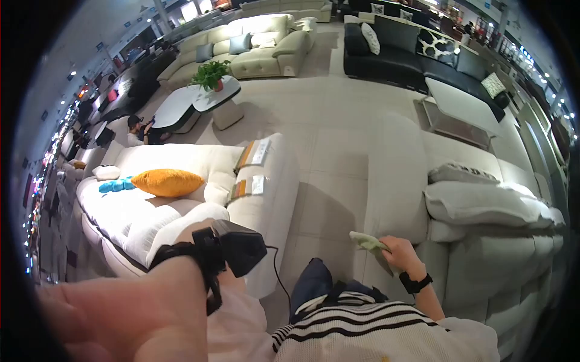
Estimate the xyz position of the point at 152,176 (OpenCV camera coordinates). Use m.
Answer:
(-0.887, -0.059, 0.847)

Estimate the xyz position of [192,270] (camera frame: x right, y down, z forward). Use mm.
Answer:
(-77, 60, 106)

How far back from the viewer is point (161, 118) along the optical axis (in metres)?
1.791

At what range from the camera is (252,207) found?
968 mm

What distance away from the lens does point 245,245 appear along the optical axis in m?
0.118

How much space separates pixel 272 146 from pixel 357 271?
3.677 ft

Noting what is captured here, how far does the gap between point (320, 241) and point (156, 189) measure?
1207 mm

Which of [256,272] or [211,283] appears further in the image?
[256,272]

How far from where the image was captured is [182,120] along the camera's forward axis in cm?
185.2

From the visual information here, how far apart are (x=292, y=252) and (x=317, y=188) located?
0.561 metres

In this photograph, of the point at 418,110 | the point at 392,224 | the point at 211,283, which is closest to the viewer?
the point at 211,283

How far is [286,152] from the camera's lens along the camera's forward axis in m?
1.191

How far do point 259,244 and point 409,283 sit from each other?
463mm

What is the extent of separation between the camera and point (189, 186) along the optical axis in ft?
3.468

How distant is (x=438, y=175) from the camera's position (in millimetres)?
922

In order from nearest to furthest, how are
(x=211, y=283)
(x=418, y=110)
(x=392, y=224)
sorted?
(x=211, y=283)
(x=392, y=224)
(x=418, y=110)

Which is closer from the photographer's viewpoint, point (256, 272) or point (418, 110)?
point (256, 272)

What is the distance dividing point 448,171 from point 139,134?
358.6cm

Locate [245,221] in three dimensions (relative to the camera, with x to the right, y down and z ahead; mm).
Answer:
(-293, 186, 955)

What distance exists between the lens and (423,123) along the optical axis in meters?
1.809

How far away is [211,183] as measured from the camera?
47.25 inches

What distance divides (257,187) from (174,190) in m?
0.549
